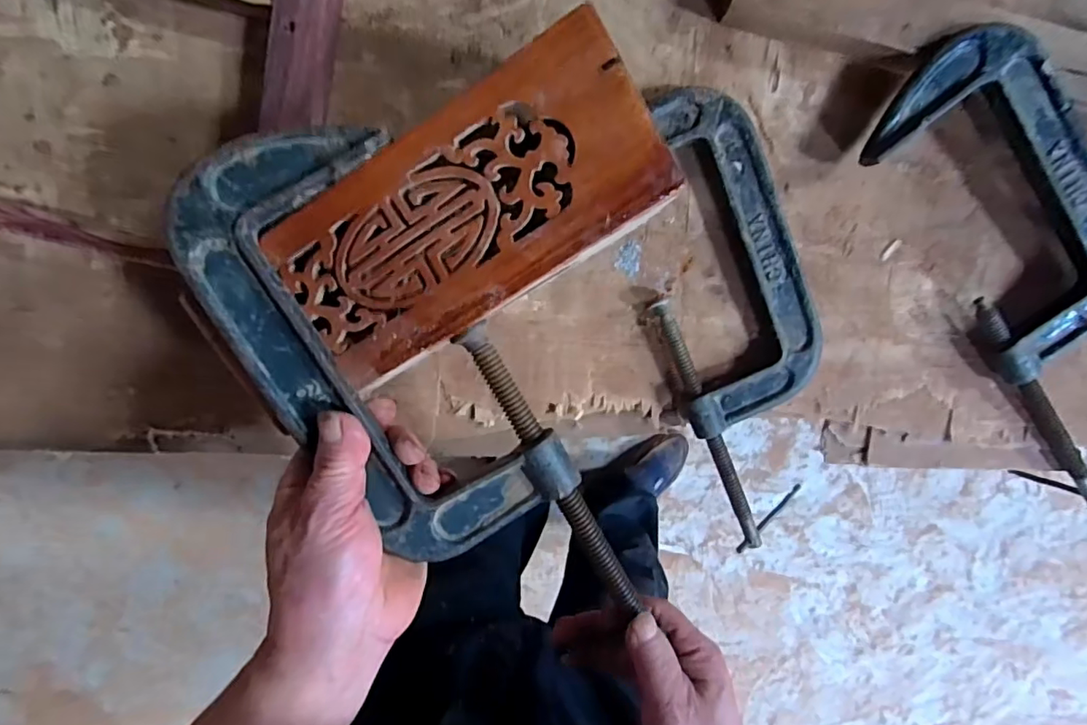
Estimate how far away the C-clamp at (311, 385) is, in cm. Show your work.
Endpoints: (352, 127), (626, 612)
Real span ≈ 30.5 cm
Span in pixels = √((626 - 352)² + (612 - 127)²) = 557 px
Focal length ≈ 560 px
Distance from the camera = focal length · real span / span in pixels = 560 · 30.5 / 557 = 30.7 cm
